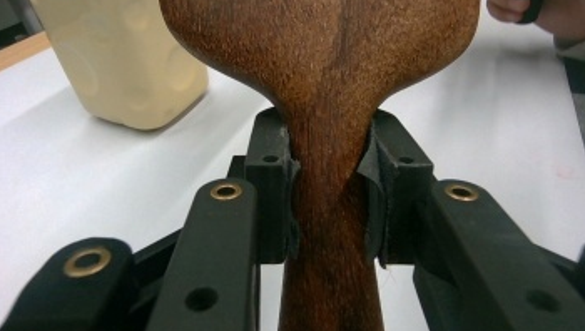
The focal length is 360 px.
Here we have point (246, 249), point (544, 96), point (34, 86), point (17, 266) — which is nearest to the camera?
point (246, 249)

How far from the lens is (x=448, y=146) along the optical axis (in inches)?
10.21

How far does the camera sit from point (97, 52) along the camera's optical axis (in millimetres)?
230

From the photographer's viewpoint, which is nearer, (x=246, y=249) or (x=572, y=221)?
(x=246, y=249)

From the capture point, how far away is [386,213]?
8.1cm

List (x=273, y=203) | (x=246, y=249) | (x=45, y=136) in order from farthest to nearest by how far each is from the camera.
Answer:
(x=45, y=136), (x=273, y=203), (x=246, y=249)

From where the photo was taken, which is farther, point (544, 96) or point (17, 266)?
point (544, 96)

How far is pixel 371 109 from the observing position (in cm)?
9.5

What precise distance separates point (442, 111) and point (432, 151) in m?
0.05

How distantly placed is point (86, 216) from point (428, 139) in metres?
0.23

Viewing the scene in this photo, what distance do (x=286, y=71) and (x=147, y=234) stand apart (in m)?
0.16

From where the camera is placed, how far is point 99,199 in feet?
0.76

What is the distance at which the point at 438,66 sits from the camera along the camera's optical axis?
0.320ft

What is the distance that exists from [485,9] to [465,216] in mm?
469

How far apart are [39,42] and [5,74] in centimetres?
11.6

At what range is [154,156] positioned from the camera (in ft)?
0.85

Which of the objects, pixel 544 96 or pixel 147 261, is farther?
pixel 544 96

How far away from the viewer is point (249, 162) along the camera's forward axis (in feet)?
0.26

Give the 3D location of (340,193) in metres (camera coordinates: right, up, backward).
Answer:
(0.012, -0.007, -0.090)

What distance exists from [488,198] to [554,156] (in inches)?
8.93

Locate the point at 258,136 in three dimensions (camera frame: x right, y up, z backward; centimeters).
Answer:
(-0.9, 0.7, -9.2)

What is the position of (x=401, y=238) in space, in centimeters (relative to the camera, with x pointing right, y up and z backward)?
(2.5, -1.6, -8.2)

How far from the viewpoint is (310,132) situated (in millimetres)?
92
